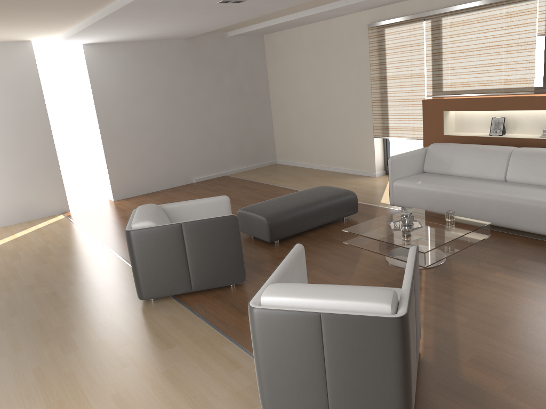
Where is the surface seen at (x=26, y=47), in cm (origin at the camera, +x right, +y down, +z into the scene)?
(-356, -227, 683)

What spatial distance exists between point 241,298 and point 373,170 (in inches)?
172

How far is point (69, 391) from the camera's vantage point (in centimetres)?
287

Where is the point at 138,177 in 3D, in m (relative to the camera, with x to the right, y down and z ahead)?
(-2.29, -0.47, 8.08)

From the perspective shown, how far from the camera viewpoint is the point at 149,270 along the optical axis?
3832 millimetres

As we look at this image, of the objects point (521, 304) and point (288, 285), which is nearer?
point (288, 285)

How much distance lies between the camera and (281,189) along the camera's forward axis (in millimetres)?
7405

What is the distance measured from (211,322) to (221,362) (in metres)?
0.54

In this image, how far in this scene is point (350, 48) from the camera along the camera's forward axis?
24.2ft

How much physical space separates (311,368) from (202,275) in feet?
6.16

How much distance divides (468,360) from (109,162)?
256 inches

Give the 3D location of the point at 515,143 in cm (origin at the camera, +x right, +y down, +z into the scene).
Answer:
(283, -71, 552)

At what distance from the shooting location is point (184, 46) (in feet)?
26.9

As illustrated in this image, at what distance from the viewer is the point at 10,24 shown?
17.4 ft

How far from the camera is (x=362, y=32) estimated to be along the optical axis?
7.10m

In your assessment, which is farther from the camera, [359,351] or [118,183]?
[118,183]

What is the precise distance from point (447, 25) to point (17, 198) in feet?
21.3

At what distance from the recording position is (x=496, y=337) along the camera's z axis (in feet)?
9.65

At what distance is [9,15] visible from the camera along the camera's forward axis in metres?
4.81

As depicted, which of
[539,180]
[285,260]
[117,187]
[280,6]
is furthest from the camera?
[117,187]

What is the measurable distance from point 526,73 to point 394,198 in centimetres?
200

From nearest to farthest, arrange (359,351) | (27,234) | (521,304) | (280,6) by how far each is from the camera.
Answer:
1. (359,351)
2. (521,304)
3. (280,6)
4. (27,234)

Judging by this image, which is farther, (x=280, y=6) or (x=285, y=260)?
(x=280, y=6)
